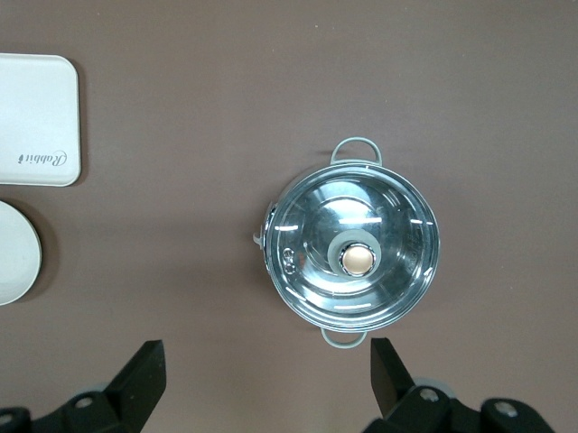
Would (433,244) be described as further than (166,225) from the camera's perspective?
No

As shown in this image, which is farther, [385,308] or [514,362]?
[514,362]

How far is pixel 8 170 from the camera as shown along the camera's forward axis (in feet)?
2.005

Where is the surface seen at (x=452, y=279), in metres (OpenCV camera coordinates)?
(0.287, 0.109, 0.618)

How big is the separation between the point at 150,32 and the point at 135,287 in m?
0.445

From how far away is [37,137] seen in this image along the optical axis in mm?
603

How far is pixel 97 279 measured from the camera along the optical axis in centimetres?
63.7

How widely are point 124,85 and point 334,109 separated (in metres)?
0.362

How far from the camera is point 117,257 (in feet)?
2.072

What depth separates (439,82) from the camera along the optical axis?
578mm

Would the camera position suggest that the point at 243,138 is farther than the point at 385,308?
Yes

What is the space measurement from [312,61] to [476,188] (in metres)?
0.353

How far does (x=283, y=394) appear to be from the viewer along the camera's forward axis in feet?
2.146

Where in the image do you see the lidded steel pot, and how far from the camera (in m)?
(355, 255), 0.435 m

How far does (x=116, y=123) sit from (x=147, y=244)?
0.218 metres

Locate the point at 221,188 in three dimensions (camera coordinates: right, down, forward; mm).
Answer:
(-121, -51, 611)

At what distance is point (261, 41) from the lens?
0.578 m

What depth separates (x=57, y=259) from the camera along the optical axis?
0.635 meters
